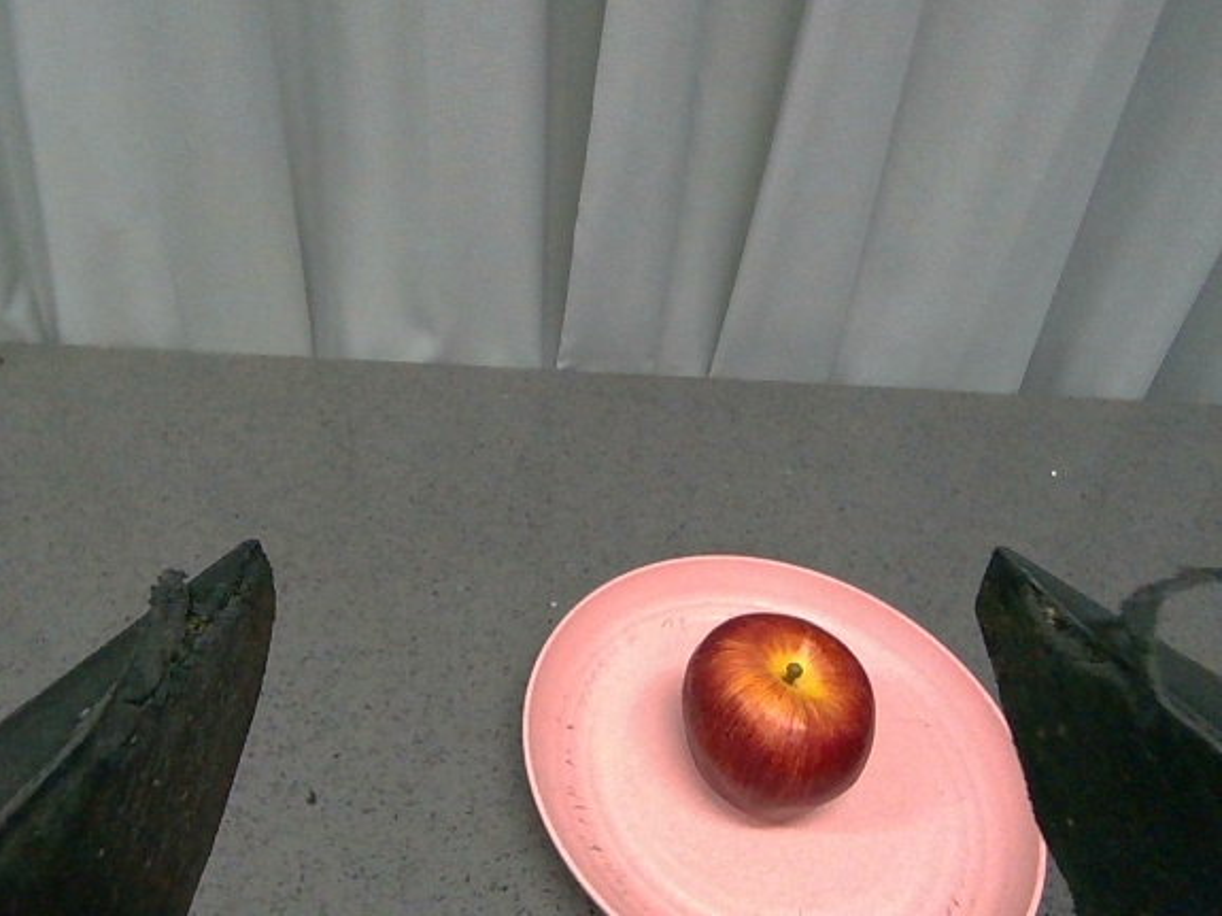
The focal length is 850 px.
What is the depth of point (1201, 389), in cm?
72.9
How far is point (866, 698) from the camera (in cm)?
34.7
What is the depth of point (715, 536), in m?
0.536
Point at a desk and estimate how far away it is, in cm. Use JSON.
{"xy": [370, 515], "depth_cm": 53.0}
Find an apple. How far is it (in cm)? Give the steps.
Pixel: (776, 710)
Edge pixels: (779, 615), (779, 821)
Size in the image = 821 - 615 = 206 px
Actual size ≈ 8.3 cm
Depth = focal length · actual size / size in the image = 850 · 8.3 / 206 = 34.2 cm
